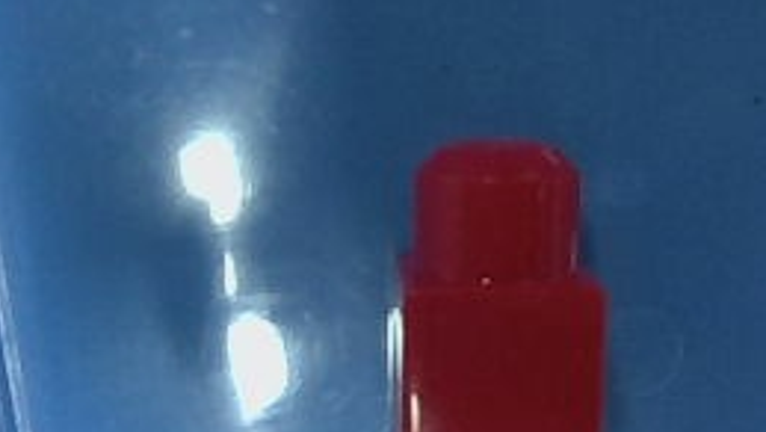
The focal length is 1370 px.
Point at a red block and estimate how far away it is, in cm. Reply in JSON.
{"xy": [504, 321], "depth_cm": 20.9}
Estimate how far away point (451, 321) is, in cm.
20.9
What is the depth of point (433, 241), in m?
0.22
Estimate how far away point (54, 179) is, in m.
0.23
